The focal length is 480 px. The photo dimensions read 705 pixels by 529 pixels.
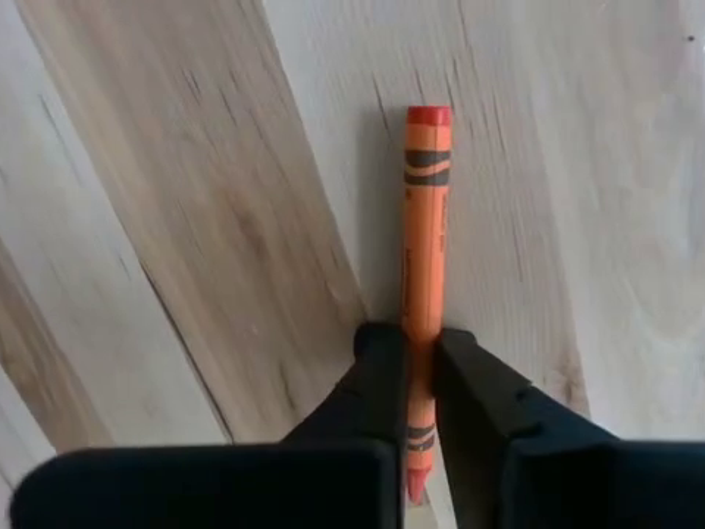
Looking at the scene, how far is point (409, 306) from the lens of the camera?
3.21 inches

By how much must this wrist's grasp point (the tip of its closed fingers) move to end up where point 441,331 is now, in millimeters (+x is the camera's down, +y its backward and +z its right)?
(-6, 24, -2)

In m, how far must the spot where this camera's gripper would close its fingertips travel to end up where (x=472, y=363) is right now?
0.028

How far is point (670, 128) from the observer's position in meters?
0.067

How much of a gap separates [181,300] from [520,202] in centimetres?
6.0

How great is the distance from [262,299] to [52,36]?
4.9 centimetres

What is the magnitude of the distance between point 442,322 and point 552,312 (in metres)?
0.019

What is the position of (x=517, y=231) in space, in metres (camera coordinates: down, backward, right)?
(-0.005, -0.075, 0.027)

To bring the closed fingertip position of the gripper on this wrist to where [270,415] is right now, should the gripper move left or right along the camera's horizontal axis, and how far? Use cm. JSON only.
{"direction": "left", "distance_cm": 3.3}

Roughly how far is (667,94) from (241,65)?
0.203 ft

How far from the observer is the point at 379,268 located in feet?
0.262

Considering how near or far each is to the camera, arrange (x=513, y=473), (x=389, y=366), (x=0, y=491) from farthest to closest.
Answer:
(x=0, y=491), (x=389, y=366), (x=513, y=473)

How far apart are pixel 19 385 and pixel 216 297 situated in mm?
45

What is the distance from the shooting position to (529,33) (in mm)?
64

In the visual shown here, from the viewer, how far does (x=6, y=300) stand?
87 millimetres

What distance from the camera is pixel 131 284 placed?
8.4 centimetres

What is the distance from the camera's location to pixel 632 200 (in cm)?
7.2

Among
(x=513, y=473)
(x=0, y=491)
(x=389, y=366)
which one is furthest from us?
(x=0, y=491)

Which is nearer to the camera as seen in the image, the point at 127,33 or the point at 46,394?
the point at 127,33

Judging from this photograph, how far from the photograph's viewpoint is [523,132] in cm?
7.0

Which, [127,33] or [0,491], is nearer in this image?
[127,33]

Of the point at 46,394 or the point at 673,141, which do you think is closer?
the point at 673,141

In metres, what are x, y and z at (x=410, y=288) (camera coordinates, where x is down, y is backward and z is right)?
(0.004, -0.080, 0.010)

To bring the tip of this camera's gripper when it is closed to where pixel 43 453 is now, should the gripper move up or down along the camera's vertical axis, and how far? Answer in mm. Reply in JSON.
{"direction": "down", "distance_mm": 20}

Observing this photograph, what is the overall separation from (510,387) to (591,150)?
0.125ft

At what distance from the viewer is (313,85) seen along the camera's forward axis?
70mm

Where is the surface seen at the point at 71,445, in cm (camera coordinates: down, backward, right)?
(3.7, -9.9, -5.7)
